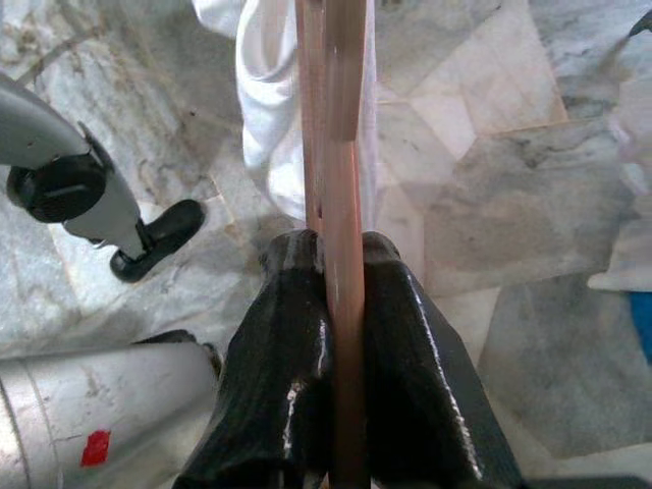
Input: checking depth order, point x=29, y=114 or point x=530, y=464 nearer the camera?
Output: point x=29, y=114
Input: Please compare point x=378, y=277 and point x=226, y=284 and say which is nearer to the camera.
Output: point x=378, y=277
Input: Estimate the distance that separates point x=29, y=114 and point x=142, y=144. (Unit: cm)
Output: 46.9
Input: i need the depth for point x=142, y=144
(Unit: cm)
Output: 78.4
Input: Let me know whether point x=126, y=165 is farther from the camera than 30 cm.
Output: Yes.
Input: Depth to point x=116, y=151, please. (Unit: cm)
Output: 78.0
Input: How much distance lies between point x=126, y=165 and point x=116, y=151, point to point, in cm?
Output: 3.7
